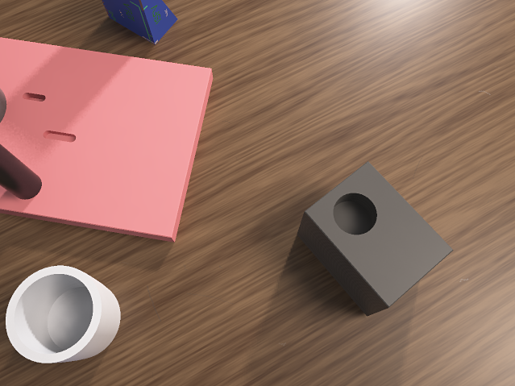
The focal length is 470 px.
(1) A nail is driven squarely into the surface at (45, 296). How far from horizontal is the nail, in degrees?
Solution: 3°
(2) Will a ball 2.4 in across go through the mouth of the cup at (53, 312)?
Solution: no
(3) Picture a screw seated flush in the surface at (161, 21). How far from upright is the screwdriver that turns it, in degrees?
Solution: 90°
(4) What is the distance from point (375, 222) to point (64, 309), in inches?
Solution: 8.0 in
